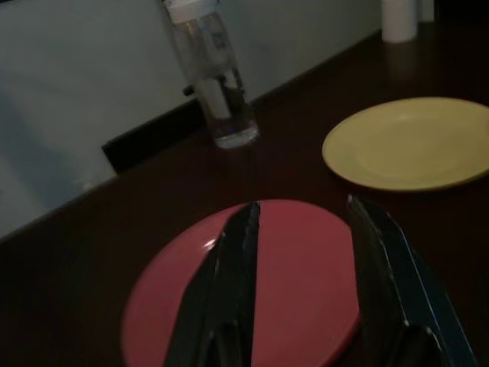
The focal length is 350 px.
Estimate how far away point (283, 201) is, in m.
0.36
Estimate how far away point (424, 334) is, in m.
0.06
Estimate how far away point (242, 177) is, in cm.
45.8
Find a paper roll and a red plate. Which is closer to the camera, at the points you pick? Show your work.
Paper roll: pixel (399, 3), depth ≈ 74.9 cm
Red plate: pixel (307, 310), depth ≈ 26.1 cm
Depths: 26.1 < 74.9
Closer: red plate
